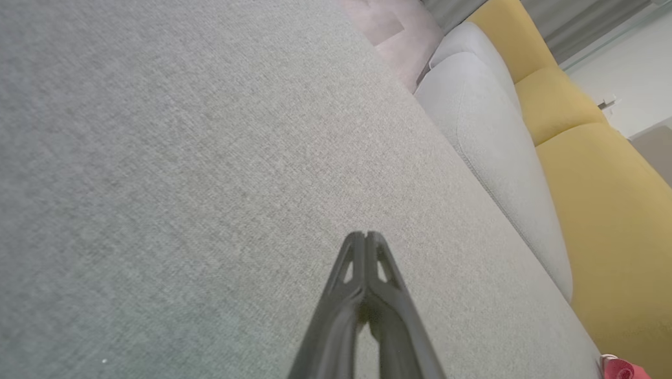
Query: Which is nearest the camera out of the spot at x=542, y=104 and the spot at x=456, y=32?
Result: the spot at x=542, y=104
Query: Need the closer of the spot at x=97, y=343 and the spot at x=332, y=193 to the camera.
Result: the spot at x=97, y=343
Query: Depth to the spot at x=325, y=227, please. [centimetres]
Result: 17.9 cm
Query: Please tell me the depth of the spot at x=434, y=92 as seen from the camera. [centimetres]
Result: 96.6 cm
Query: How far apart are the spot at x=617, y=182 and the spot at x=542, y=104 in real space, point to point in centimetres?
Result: 101.3 cm
